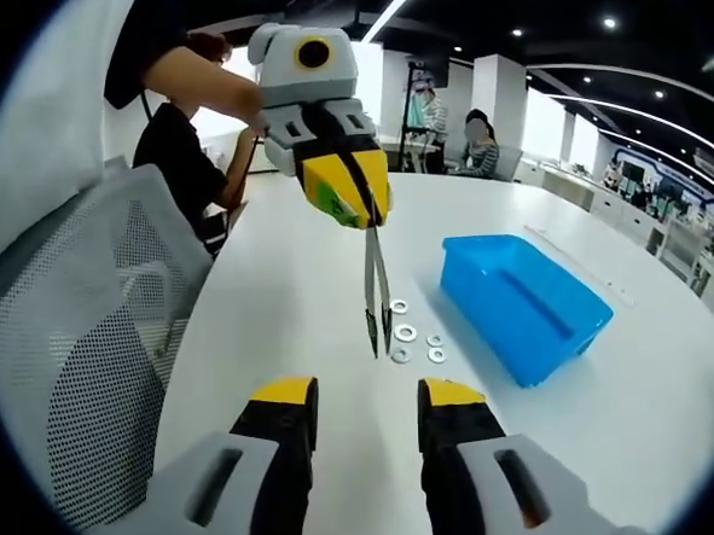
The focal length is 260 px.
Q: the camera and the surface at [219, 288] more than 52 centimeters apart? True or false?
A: false
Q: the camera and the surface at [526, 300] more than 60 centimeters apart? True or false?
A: false
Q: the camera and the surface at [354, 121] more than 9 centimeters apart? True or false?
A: true
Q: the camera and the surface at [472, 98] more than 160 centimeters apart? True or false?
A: true
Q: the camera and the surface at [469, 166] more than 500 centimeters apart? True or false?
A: false
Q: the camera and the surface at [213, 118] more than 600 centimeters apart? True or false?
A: false
